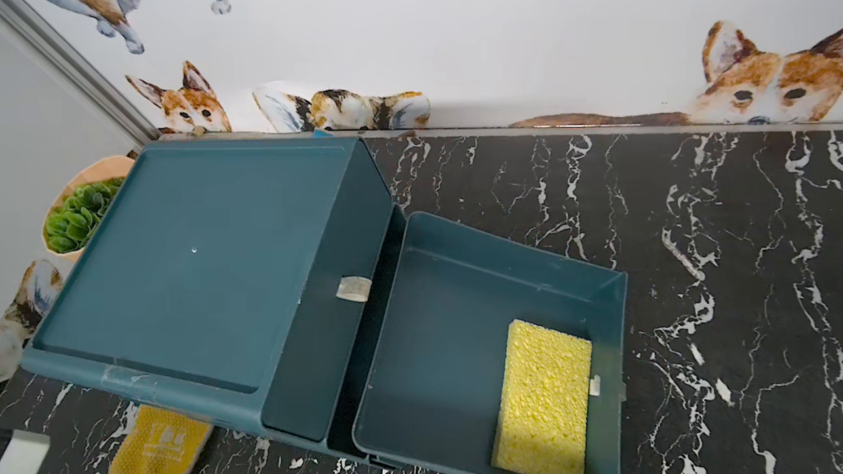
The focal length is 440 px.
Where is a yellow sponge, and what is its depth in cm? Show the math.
Location: (541, 433)
Endpoints: (502, 398), (587, 409)
Size in the image = sqrt((587 - 502)^2 + (409 - 398)^2) = 86 px
True size ≈ 7.7 cm
Distance = focal length * true size / size in the image = 440 * 7.7 / 86 = 39.4 cm
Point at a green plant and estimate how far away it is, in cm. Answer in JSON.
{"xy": [73, 220], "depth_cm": 52.4}
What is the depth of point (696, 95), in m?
0.501
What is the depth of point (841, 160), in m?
0.444
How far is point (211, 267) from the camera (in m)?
0.292
